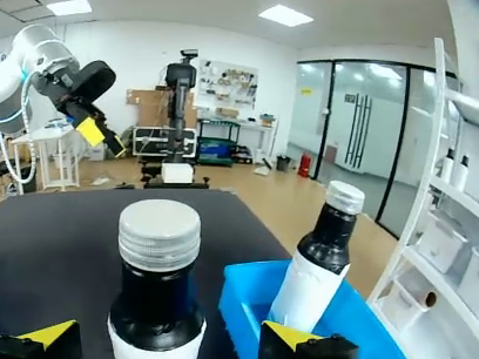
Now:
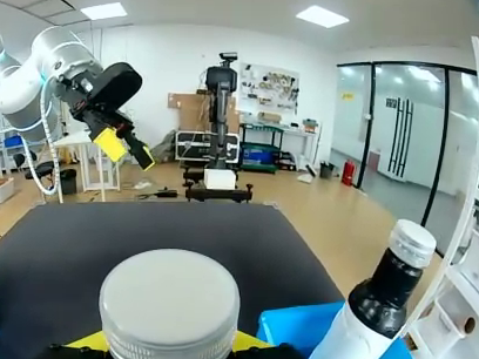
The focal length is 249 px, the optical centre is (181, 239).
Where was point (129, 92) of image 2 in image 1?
[104, 87]
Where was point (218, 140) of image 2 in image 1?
[176, 135]
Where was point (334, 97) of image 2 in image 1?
[292, 93]
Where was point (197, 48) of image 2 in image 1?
[158, 45]
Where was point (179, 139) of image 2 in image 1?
[136, 134]
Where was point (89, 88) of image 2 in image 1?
[69, 83]
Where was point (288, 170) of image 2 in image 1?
[244, 163]
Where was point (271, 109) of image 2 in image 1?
[229, 105]
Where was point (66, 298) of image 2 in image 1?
[48, 274]
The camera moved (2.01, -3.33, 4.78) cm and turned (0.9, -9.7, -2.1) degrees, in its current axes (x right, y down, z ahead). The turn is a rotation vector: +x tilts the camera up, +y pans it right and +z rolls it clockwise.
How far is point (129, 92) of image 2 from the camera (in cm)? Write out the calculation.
Match in image 1: (104, 87)
Lens distortion: too large to triangulate
Depth ≈ 33.6 cm
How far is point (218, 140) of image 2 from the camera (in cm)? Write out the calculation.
Match in image 1: (176, 135)
Lens distortion: too large to triangulate
Depth ≈ 228.9 cm
